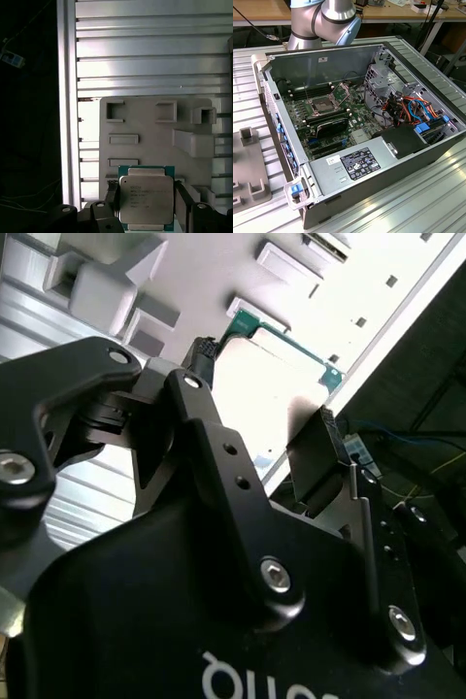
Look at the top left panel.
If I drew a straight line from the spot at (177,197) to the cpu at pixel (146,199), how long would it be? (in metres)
0.023 metres.
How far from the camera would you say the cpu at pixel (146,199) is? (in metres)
0.146 metres.
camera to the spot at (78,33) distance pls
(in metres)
0.390 metres.
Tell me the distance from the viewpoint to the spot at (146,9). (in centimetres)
37.9 centimetres.
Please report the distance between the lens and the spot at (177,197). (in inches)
5.4 inches.
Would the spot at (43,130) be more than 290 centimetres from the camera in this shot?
No.
